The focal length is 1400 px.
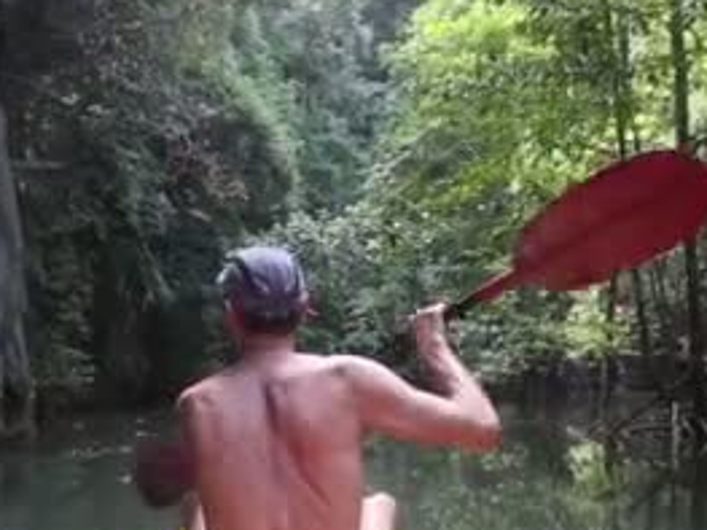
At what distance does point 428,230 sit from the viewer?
58.6ft

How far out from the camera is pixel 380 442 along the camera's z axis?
14770mm

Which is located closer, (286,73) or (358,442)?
(358,442)

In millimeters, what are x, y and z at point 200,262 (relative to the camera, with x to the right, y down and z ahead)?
(-2120, -36, 19343)

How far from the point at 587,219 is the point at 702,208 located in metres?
0.31

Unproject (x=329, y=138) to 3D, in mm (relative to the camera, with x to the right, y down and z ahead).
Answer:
(-436, -2226, 24963)

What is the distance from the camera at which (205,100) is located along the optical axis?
1845cm

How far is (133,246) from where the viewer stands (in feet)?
57.3

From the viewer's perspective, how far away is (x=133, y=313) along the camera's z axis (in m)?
18.2

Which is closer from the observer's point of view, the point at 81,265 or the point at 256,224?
the point at 81,265

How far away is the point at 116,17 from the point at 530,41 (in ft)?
12.6

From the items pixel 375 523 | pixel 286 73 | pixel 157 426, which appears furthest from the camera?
pixel 286 73

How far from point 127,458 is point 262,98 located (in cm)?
1052

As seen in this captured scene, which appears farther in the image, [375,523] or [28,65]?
[28,65]

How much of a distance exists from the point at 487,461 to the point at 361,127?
14855mm

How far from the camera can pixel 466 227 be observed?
17086 millimetres

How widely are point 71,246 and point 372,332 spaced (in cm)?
476

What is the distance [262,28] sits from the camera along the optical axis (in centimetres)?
2366

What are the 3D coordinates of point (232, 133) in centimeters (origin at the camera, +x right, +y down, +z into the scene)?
(-172, -186, 1996)

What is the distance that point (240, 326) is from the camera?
2.84 metres

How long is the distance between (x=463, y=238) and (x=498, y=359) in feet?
6.88

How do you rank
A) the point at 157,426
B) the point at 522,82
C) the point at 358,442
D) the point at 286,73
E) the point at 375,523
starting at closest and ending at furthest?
the point at 358,442 < the point at 375,523 < the point at 522,82 < the point at 157,426 < the point at 286,73

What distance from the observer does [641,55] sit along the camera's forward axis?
13.1m
